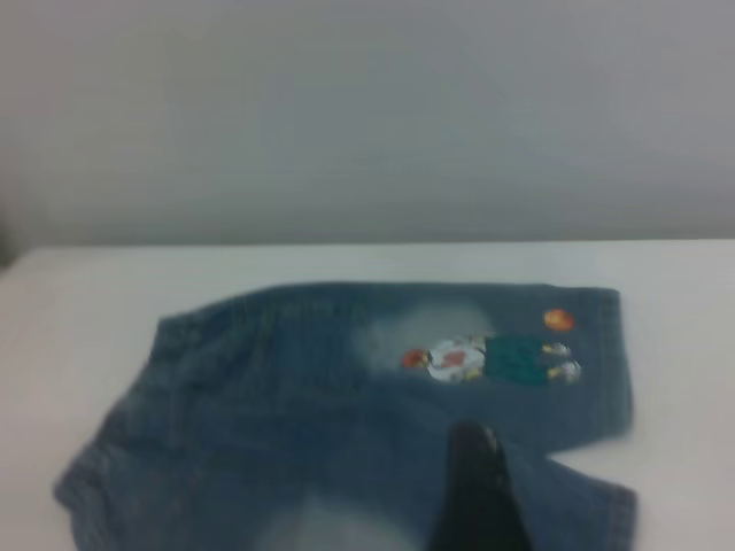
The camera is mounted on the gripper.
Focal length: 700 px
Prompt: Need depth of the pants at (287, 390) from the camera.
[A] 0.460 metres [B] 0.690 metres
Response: [B]

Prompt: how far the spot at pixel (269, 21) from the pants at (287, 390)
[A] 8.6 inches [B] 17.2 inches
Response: [B]

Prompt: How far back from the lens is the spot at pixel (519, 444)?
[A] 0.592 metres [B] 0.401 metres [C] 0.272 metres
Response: [A]

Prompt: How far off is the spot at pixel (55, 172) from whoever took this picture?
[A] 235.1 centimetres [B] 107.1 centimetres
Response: [B]

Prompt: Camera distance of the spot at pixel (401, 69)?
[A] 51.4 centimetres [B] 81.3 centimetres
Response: [B]

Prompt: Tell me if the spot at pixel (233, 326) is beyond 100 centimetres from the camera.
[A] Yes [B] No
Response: [B]

